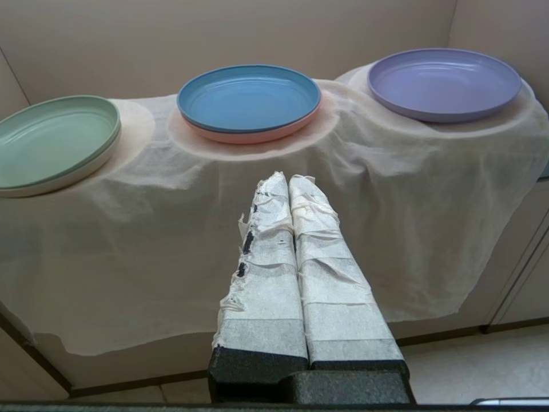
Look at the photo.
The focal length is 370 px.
Camera-to-surface at (509,111) range? [inches]
19.0 in
The surface at (170,38) and the surface at (399,161): which of them is farther from the lens?
the surface at (170,38)
Is it the case that the surface at (419,153) lies farther from the camera than the surface at (428,95)? Answer yes or no.
no
If I'm looking through this camera, how far away is the surface at (7,293)? [inches]
18.2 in
Camera-to-surface at (66,223) range? [inches]
16.2 in
what's the real distance the surface at (419,153) to the surface at (428,95)
[inches]
5.0 in
Distance between the surface at (399,161) and the surface at (509,111) please
[inches]
6.3 in
